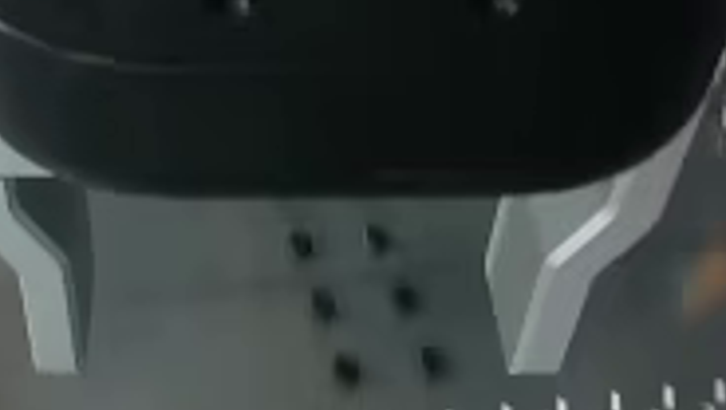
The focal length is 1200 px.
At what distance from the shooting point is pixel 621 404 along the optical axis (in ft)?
1.375

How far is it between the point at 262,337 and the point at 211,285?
2.8cm

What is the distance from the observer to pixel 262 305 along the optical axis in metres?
0.418

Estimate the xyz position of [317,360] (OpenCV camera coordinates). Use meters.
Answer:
(-0.015, 0.053, 0.405)

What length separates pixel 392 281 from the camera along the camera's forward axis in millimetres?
439

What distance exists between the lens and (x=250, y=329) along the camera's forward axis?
40.9 centimetres

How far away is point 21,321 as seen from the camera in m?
0.391

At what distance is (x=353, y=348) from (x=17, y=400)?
0.379 ft

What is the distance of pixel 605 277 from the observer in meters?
0.463

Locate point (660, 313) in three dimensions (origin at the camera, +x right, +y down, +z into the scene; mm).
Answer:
(108, 40, 455)

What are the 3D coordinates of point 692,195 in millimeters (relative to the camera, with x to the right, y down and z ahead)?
(132, -3, 509)

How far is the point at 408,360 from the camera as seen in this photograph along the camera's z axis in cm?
41.3

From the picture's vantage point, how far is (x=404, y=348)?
417 mm

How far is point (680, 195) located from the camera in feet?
1.665
